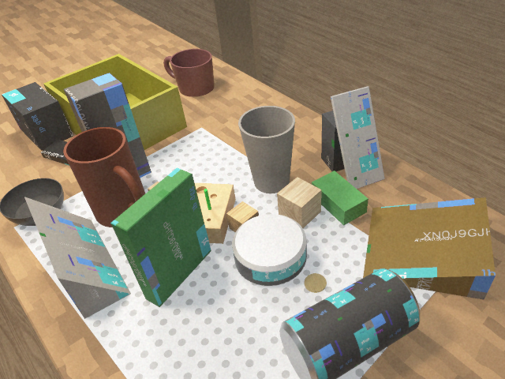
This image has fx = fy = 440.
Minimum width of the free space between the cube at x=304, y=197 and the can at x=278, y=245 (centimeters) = 1.5
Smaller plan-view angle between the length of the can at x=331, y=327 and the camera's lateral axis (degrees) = 27
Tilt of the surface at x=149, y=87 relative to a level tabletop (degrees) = 90
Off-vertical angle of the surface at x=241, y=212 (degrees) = 90
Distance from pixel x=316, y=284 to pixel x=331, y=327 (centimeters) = 10.9
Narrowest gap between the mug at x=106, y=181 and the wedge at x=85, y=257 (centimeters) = 0.5
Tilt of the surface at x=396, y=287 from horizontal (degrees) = 7
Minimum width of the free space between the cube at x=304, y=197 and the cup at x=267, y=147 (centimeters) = 2.2
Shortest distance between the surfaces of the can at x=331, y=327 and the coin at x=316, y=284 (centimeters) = 3.9
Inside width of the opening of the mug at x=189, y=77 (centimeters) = 6.8
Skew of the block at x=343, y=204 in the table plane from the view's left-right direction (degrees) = 59
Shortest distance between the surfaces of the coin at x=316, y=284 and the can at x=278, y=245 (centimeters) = 0.8
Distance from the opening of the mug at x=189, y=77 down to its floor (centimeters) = 5.6
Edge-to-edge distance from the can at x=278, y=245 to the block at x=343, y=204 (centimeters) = 6.0
